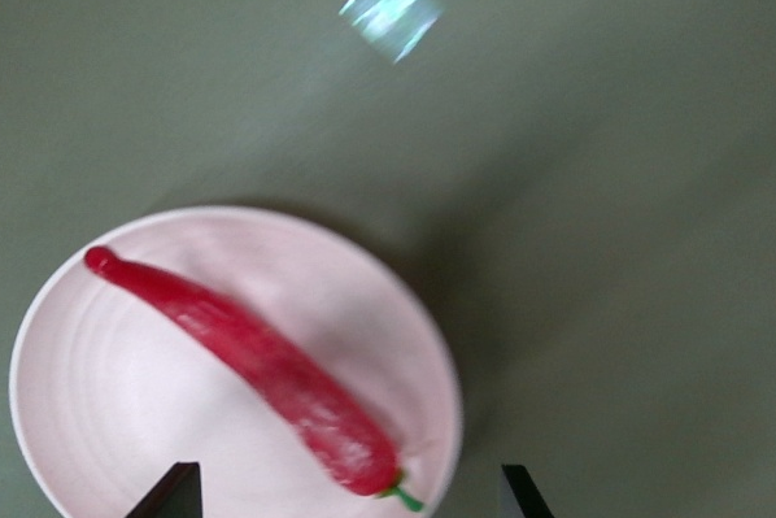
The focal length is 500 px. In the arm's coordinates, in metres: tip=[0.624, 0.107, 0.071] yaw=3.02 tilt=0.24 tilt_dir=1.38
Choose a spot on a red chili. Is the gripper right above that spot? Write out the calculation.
Red chili: at (344, 438)
Where the gripper would land: (364, 369)
Error right in the image ≈ -0.008 m
Error up in the image ≈ -0.023 m
Image right, in the arm's axes = (cos(yaw), sin(yaw)) = (cos(3.02), sin(3.02)) = (-0.993, 0.121)
Image up, in the arm's axes = (-sin(yaw), cos(yaw)) = (-0.121, -0.993)
Move = error right × image right + error up × image up = -0.008 × (-0.993, 0.121) + (-0.023) × (-0.121, -0.993) = (0.011, 0.022) m
Target = tip + move = (0.624, 0.107) + (0.011, 0.022) = (0.635, 0.129) m
Distance to move = √(0.011² + 0.022²) = 0.025 m
Lined up (within 0.02 m)? 0.025 ≥ 0.02, so no
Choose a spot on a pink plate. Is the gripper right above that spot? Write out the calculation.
Pink plate: at (118, 399)
Where the gripper would land: (364, 369)
Error right in the image ≈ -0.119 m
Error up in the image ≈ -0.017 m
Image right, in the arm's axes = (cos(yaw), sin(yaw)) = (cos(3.02), sin(3.02)) = (-0.993, 0.121)
Image up, in the arm's axes = (-sin(yaw), cos(yaw)) = (-0.121, -0.993)
Move = error right × image right + error up × image up = -0.119 × (-0.993, 0.121) + (-0.017) × (-0.121, -0.993) = (0.120, 0.002) m
Target = tip + move = (0.624, 0.107) + (0.120, 0.002) = (0.744, 0.109) m
Distance to move = √(0.120² + 0.002²) = 0.120 m
Lined up (within 0.02 m)? 0.120 ≥ 0.02, so no
